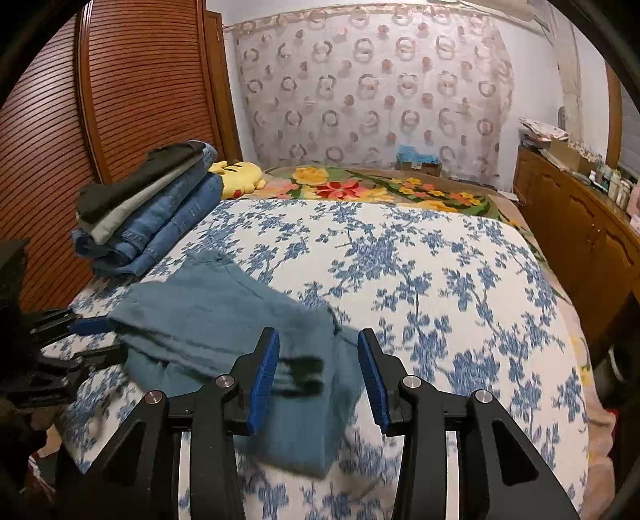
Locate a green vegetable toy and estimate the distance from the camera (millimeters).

I can't spot any green vegetable toy.

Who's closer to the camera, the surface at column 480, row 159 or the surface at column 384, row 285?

the surface at column 384, row 285

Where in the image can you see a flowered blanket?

column 360, row 187

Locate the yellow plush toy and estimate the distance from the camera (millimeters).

column 239, row 180, 1060 mm

